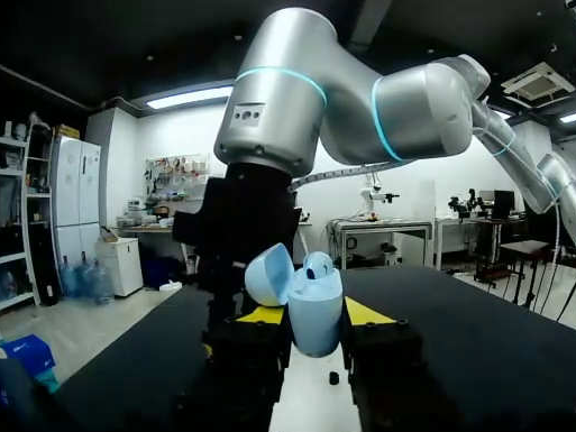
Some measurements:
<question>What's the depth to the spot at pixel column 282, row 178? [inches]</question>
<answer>7.9 inches or so.</answer>
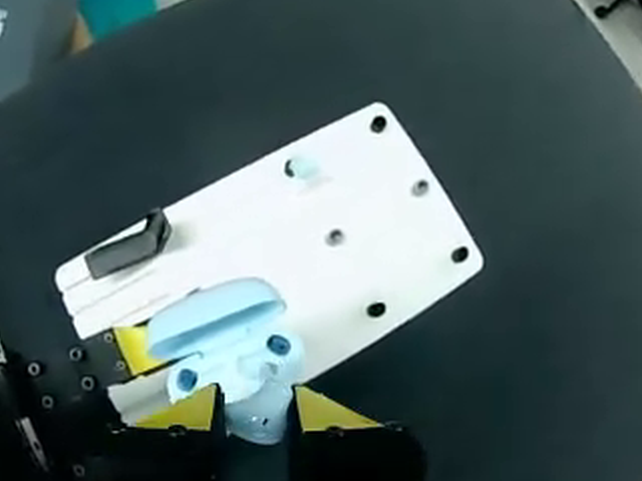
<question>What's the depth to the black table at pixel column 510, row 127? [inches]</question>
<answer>14.3 inches or so.</answer>
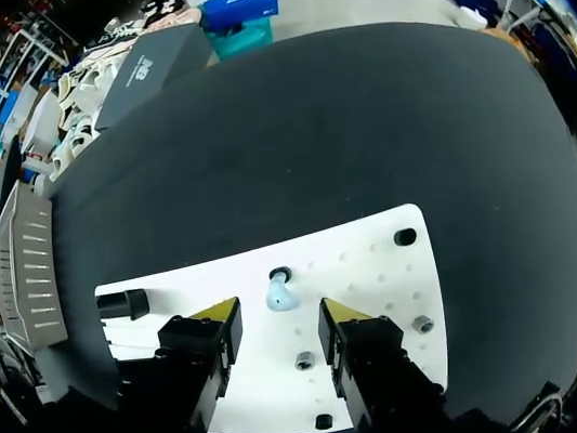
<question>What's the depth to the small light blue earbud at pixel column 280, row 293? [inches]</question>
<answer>4.4 inches or so.</answer>
